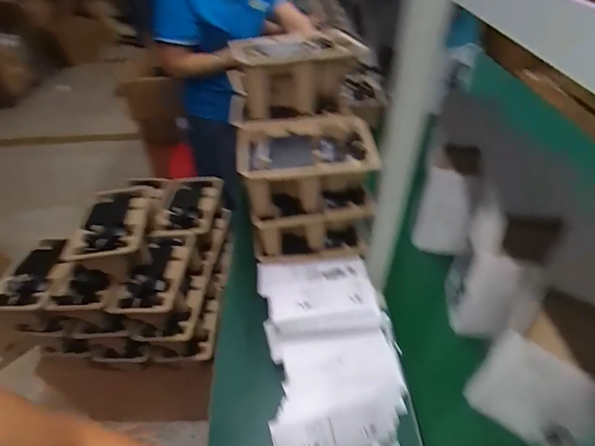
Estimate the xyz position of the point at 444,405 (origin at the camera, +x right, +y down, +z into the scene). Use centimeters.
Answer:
(29.1, 36.0, 69.4)

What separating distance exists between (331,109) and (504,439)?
685 millimetres

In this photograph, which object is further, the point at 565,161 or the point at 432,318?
the point at 432,318

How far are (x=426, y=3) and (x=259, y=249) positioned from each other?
0.497 metres

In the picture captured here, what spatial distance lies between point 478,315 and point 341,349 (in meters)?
0.273

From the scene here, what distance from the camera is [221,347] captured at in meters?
1.183

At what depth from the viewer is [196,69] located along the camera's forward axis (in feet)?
3.937

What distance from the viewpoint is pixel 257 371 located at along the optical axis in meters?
1.155

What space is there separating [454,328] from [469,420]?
0.167m

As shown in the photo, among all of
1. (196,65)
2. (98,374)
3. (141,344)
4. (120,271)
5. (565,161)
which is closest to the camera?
(565,161)

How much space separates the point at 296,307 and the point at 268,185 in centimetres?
22.8

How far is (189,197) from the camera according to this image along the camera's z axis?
1.009 meters

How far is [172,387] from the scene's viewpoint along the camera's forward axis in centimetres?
109.5

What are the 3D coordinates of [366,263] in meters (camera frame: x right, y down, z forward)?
(0.139, 0.082, 0.712)

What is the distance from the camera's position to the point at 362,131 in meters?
0.632

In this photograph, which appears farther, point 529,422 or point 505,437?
point 505,437

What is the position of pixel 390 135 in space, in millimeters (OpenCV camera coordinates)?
(146, -137, 549)

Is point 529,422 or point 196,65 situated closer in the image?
point 529,422

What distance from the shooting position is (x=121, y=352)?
2.933ft

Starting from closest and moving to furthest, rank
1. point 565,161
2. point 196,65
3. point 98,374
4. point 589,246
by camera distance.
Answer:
point 589,246 < point 565,161 < point 98,374 < point 196,65

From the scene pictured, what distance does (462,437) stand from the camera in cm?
66.4

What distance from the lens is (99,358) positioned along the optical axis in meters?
0.884

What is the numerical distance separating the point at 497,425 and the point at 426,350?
170 millimetres
